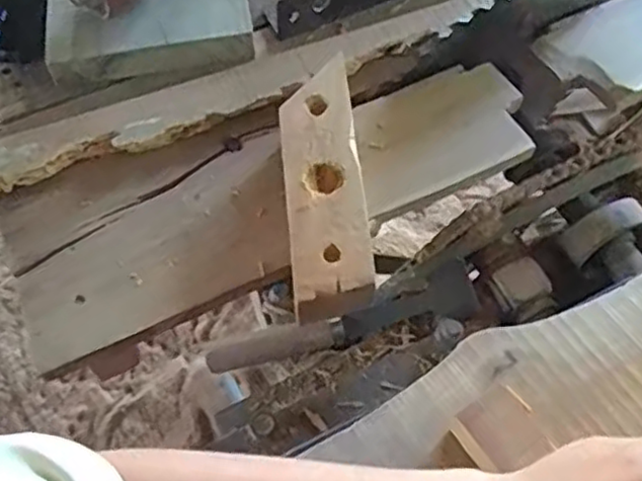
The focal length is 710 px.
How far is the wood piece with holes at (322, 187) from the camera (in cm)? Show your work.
Endpoints: (319, 70), (341, 315)
Actual size ≈ 19.9 cm
Size in pixels = √((341 - 319)² + (315 - 70)²) = 246 px
Distance = focal length · actual size / size in pixels = 710 · 19.9 / 246 = 57.4 cm
